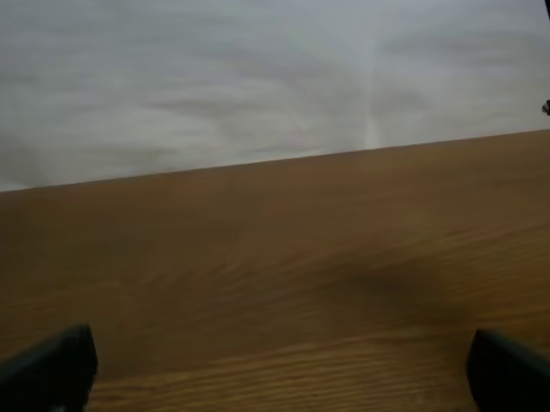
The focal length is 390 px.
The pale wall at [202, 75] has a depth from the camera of 57.3 cm.
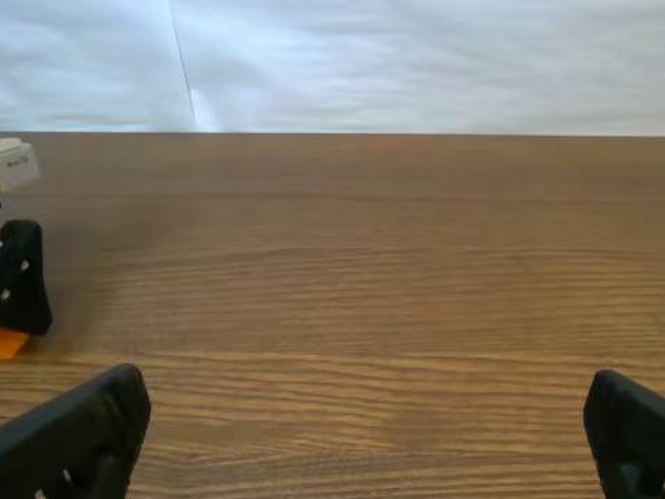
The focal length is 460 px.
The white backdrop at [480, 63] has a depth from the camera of 54.9 cm.
